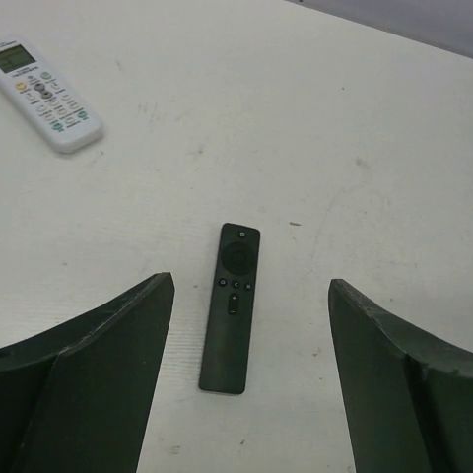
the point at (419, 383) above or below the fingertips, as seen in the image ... below
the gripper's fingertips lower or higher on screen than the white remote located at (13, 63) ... lower
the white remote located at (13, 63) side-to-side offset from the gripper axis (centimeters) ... left 23
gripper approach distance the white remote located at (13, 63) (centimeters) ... 27
